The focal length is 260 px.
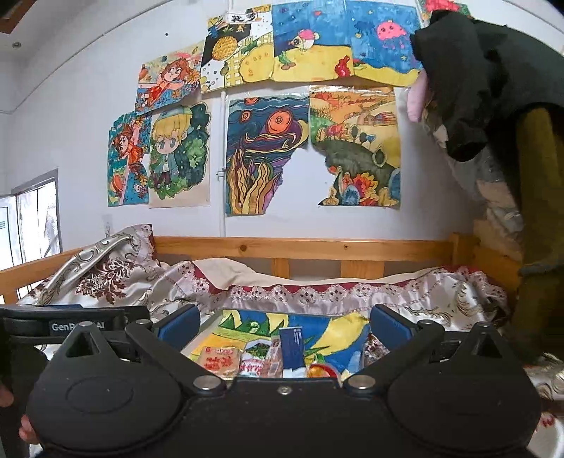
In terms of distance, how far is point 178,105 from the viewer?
2.573 ft

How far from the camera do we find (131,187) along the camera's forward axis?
0.874 metres

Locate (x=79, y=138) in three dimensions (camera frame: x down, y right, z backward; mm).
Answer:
(-508, -998, -912)

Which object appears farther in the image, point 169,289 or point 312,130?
point 312,130

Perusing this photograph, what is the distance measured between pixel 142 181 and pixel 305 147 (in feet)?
1.992

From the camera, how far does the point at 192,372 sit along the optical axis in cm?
5.8

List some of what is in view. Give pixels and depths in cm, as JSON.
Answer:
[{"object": "cracker packet", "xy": [219, 363], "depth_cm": 41.8}]

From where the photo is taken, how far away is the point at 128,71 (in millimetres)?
806

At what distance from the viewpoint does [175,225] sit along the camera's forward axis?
0.856m

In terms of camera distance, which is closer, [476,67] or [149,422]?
[149,422]

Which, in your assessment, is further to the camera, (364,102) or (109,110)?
(109,110)

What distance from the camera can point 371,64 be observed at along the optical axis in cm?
63.5

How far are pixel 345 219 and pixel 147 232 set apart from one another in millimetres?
622

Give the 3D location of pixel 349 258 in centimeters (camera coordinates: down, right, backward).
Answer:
(4.1, 17.3, -69.3)

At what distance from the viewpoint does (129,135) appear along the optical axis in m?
0.845

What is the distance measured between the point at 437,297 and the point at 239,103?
777 mm

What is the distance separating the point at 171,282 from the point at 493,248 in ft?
2.723

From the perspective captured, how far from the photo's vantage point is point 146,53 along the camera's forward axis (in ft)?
2.548
